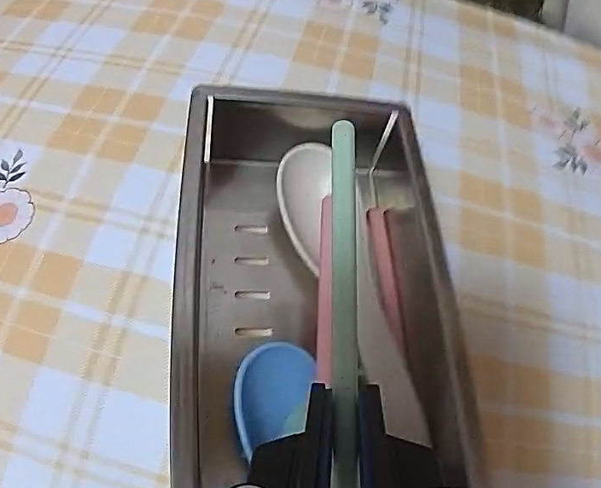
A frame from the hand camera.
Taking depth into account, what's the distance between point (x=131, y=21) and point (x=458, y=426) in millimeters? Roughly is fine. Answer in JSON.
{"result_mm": 299}
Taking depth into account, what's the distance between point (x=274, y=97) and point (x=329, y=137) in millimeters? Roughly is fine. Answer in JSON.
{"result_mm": 33}
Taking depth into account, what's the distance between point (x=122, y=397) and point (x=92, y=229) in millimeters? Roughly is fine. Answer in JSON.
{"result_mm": 78}
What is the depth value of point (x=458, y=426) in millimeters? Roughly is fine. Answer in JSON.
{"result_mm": 158}
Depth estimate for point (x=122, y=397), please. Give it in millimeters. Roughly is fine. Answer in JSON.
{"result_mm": 183}
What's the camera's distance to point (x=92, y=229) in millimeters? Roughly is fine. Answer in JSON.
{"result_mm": 221}
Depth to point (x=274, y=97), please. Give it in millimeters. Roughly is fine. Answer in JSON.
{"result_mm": 225}
